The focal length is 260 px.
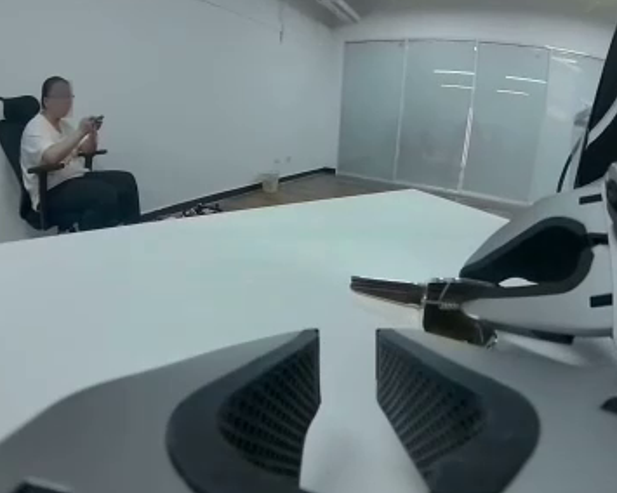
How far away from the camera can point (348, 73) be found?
382.4cm

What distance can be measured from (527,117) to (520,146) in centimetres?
44.8

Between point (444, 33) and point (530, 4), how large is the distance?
141.0 centimetres

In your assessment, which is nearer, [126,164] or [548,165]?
[126,164]

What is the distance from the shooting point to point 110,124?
68.41 inches

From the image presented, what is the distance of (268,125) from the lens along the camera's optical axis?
3.209 meters

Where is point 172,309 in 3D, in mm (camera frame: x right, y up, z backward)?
(-119, -57, -224)

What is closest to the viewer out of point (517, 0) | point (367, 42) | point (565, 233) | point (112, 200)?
point (565, 233)

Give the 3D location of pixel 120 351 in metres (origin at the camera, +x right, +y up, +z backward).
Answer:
(-0.142, -0.082, -0.178)

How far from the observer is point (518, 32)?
2178 mm

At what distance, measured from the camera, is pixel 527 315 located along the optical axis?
0.108 m

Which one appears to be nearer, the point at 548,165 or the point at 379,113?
the point at 548,165

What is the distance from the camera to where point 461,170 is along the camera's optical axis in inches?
136.43

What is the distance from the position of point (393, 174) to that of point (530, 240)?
4338mm

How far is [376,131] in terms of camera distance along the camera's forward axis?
3.974 metres

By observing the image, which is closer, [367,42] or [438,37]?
[438,37]

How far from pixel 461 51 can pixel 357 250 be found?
427.9 cm

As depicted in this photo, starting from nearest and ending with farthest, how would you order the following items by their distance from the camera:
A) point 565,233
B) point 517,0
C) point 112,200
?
point 565,233 → point 112,200 → point 517,0

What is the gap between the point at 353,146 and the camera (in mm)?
4312

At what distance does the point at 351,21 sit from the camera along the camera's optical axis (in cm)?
336.0

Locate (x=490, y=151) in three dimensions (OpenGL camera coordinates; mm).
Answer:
(2667, 1353, -3100)

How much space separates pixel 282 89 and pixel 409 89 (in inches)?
77.63

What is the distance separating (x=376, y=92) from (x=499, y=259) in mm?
4455
